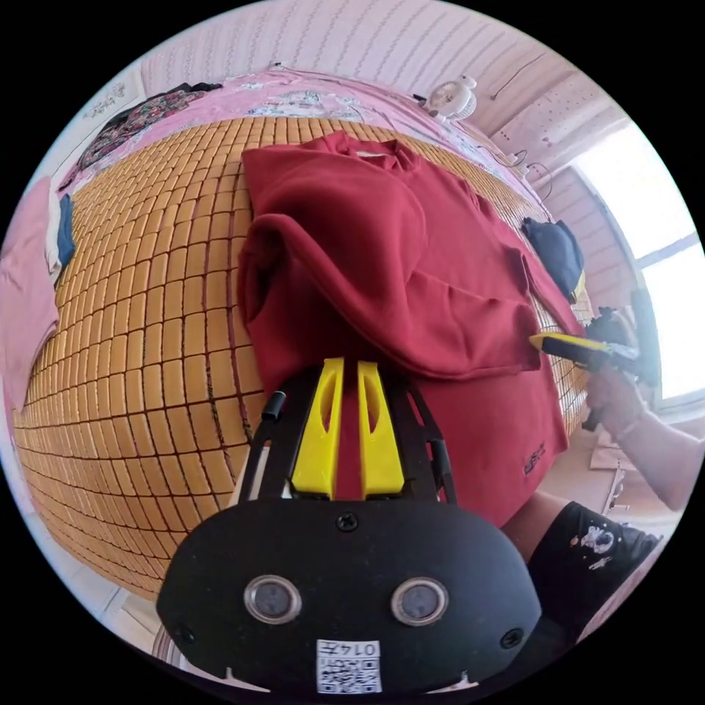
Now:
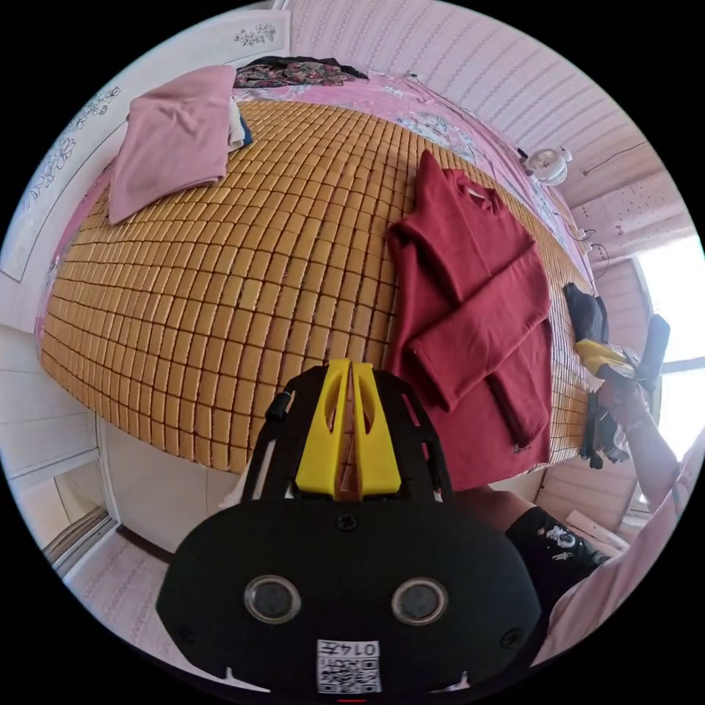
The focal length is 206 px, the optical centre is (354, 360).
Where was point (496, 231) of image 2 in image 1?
[416, 191]
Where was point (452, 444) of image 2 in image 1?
hidden
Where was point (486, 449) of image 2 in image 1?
[493, 499]
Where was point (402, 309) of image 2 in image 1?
hidden
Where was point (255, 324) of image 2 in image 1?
[145, 509]
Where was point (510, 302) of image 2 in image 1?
[471, 290]
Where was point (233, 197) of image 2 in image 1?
[68, 340]
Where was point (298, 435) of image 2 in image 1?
on the gripper
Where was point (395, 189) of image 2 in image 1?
[237, 203]
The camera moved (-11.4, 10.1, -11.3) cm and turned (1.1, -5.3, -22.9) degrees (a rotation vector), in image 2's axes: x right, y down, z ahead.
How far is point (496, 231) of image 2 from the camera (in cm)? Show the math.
In image 1: (416, 191)
Lens distortion: too large to triangulate
Estimated depth ≈ 36.1 cm
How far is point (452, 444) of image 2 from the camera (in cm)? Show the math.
In image 1: hidden, so can't triangulate
Estimated depth ≈ 28.4 cm
